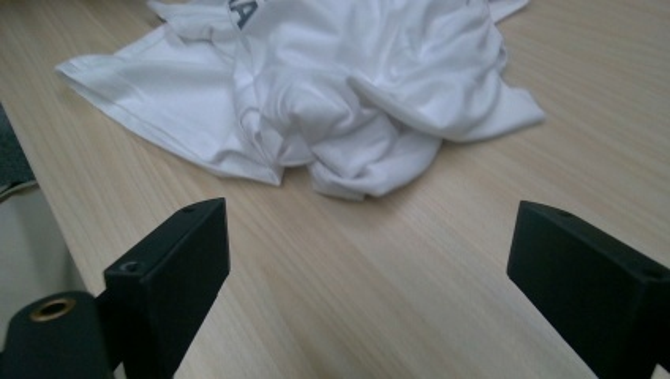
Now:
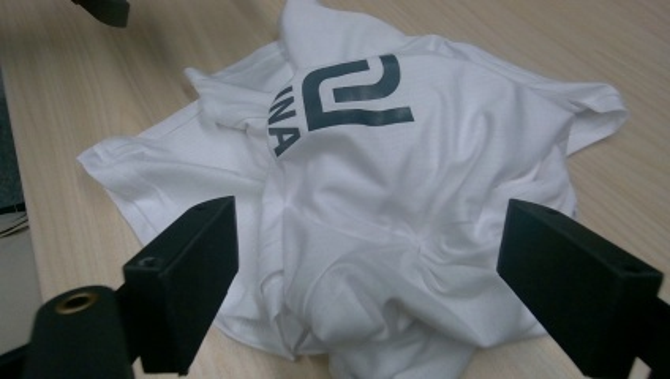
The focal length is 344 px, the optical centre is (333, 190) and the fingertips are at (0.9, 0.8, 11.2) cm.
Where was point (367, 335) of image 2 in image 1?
[335, 117]
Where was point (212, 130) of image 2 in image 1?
[180, 46]
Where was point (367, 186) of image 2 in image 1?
[321, 37]
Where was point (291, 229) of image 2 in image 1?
[261, 80]
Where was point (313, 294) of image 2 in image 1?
[284, 95]
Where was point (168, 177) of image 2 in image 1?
[143, 75]
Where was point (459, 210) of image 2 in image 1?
[401, 39]
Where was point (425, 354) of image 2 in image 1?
[394, 150]
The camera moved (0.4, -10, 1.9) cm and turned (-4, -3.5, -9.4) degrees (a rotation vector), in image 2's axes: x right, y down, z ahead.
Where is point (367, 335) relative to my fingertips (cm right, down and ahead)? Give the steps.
Match in image 1: (335, 117)
Lens distortion: small
With the camera's turn undone = (335, 117) rotated by (4, 3.5, 9.4) degrees = (370, 94)
Shift in y = 94 - 335 = -241 px
Pixels from centre = 94 - 190 = -96 px
Depth = (focal length * move down - pixels from centre * move ahead) / shift = (344 * (-10) - (-96) * 1.9) / (-241) = (-3440 - (-182.4)) / (-241) = -3257.6 / (-241) = 13.5 cm
Right of the camera = (x - centre x) * depth / focal length = (367 - 333) * 13.5 / 344 = 1.3 cm
Down from the camera = (y - centre y) * depth / focal length = (335 - 190) * 13.5 / 344 = 5.7 cm
Offset = (right, down, depth) - fingertips = (1.3, 5.7, 13.5) - (0.9, 0.8, 11.2) = (0.4, 4.9, 2.3) cm
Between the fingers? no
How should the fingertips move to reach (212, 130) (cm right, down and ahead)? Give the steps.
Match in image 1: (180, 46)
Lens distortion: small
With the camera's turn undone = (180, 46) rotated by (4, 3.5, 9.4) degrees = (227, -1)
Shift in y = -1 - 130 = -131 px
Pixels from centre = -1 - 190 = -191 px
Depth = (focal length * move down - pixels from centre * move ahead) / shift = (344 * (-10) - (-191) * 1.9) / (-131) = (-3440 - (-362.9)) / (-131) = -3077.1 / (-131) = 23.5 cm
Right of the camera = (x - centre x) * depth / focal length = (212 - 333) * 23.5 / 344 = -8.3 cm
Down from the camera = (y - centre y) * depth / focal length = (130 - 190) * 23.5 / 344 = -4.1 cm
Offset = (right, down, depth) - fingertips = (-8.3, -4.1, 23.5) - (0.9, 0.8, 11.2) = (-9.2, -4.9, 12.3) cm
Between the fingers? no
